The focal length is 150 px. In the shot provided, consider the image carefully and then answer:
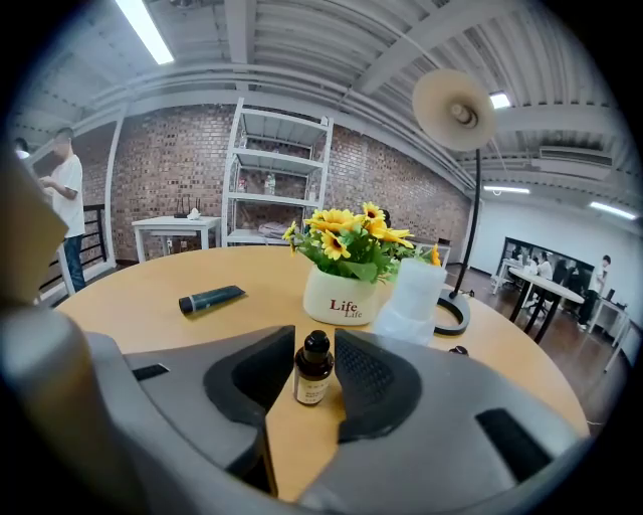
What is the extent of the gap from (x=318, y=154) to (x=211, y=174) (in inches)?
60.65

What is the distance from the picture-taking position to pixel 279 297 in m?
0.279

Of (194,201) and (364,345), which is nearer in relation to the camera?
(364,345)

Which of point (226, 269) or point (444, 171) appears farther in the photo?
point (444, 171)

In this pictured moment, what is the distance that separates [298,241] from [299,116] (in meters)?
2.506

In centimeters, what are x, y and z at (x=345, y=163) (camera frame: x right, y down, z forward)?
(42.1, -139.4, 219.0)

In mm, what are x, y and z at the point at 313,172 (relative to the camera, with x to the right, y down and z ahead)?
(-66, -1128, 2024)

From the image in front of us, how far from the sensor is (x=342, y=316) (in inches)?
8.33

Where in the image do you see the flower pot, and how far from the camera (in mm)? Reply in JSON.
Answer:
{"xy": [341, 294], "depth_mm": 207}

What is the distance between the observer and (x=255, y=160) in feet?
4.763

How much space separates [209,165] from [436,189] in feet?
14.943

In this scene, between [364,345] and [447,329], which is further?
[447,329]

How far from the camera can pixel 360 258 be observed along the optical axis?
0.612 ft

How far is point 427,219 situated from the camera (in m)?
3.079

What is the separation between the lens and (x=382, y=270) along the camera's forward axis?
0.197 m

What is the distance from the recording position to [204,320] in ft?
0.594

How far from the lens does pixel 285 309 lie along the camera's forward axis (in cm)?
24.6

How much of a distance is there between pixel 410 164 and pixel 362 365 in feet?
11.908
